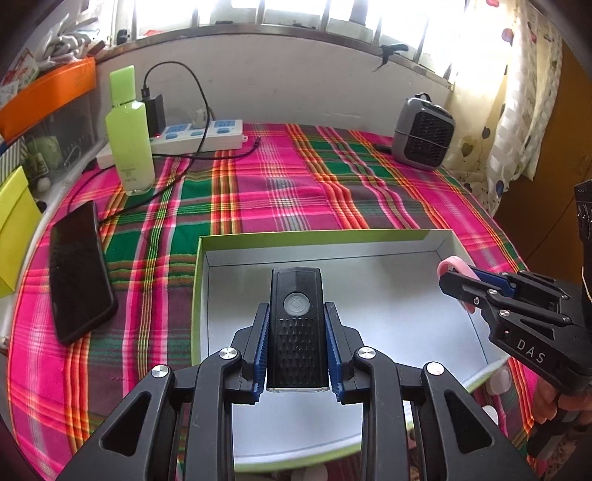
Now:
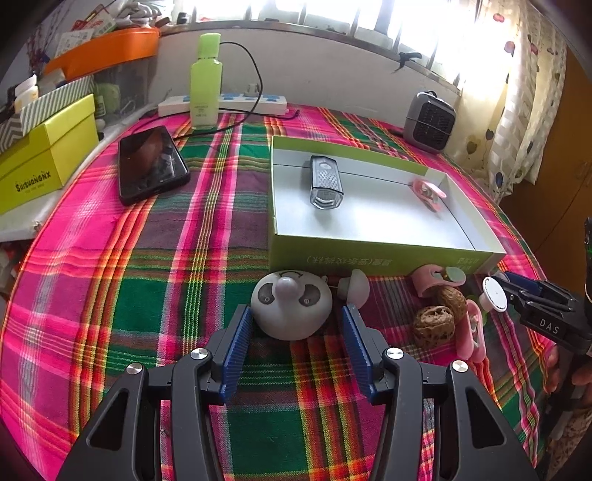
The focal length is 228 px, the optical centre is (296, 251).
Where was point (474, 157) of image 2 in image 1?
[469, 159]
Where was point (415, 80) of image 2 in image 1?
[402, 78]
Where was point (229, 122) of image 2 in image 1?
[170, 175]
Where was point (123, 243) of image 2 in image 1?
[77, 401]
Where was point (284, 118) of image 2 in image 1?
[240, 155]
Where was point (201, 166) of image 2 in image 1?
[129, 279]
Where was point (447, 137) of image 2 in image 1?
[445, 150]
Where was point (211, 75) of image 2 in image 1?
[130, 126]
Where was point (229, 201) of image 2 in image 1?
[162, 350]
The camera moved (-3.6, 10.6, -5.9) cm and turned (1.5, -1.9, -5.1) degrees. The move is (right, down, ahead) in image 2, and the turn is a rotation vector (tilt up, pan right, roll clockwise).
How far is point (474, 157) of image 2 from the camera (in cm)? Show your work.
In image 1: (469, 159)
Lens distortion: too large to triangulate
Estimated depth ≈ 57.2 cm
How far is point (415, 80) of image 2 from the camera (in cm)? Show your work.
In image 1: (402, 78)
Lens distortion: too large to triangulate
Estimated depth ≈ 48.0 cm
